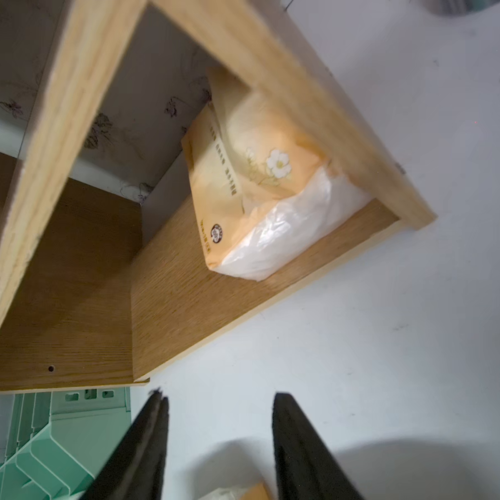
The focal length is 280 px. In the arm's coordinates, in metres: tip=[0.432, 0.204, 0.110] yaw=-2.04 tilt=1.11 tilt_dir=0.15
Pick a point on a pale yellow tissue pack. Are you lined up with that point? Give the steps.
Pale yellow tissue pack: at (274, 196)
Where the gripper would land, going straight down: (353, 391)
Gap right in the picture ≈ 0.002 m
Gap up in the picture ≈ 0.091 m
Picture right, in the arm's axes = (cos(yaw), sin(yaw)) = (cos(-2.04), sin(-2.04)) = (-0.452, -0.892)
Picture up, in the arm's axes = (-sin(yaw), cos(yaw)) = (0.892, -0.452)
Move = gap right × picture right + gap up × picture up = 0.002 × (-0.452, -0.892) + 0.091 × (0.892, -0.452) = (0.080, -0.043) m
Goal = tip + move = (0.432, 0.204) + (0.080, -0.043) = (0.512, 0.161) m
Distance to move = √(0.080² + (-0.043)²) = 0.091 m
Lined up (within 0.02 m)? 0.091 ≥ 0.02, so no
